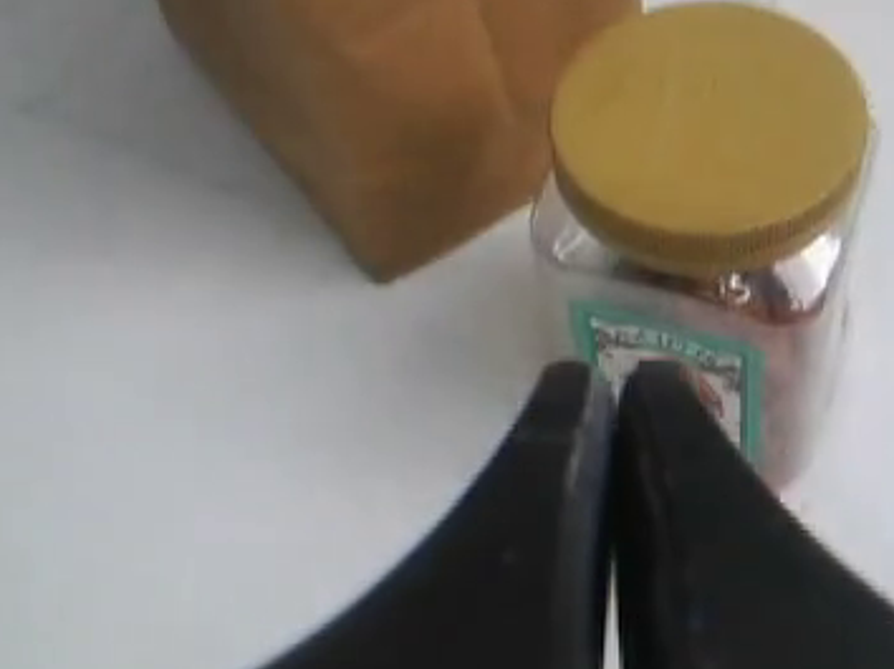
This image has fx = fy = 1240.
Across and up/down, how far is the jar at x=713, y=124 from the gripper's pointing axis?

4 centimetres right, 4 centimetres down

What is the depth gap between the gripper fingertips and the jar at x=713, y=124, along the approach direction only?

24 centimetres

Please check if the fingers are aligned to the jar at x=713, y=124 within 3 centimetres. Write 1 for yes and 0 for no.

0

